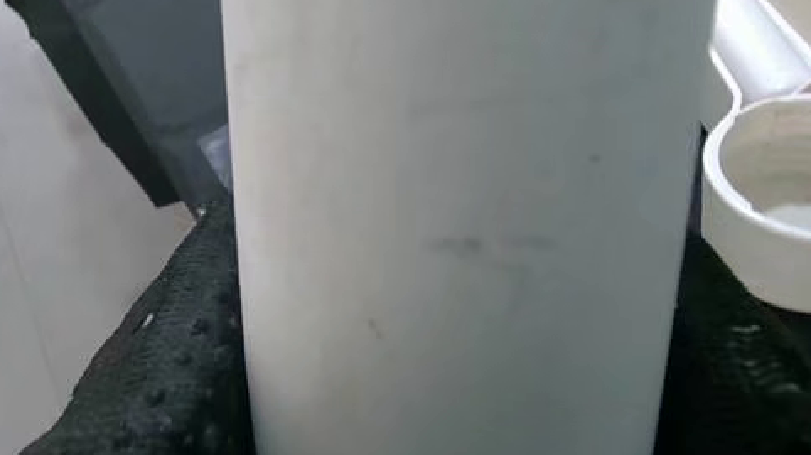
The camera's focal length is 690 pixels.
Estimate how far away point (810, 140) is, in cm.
21.8
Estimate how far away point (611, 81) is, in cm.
5.7
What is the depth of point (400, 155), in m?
0.054
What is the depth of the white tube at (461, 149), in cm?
5.9
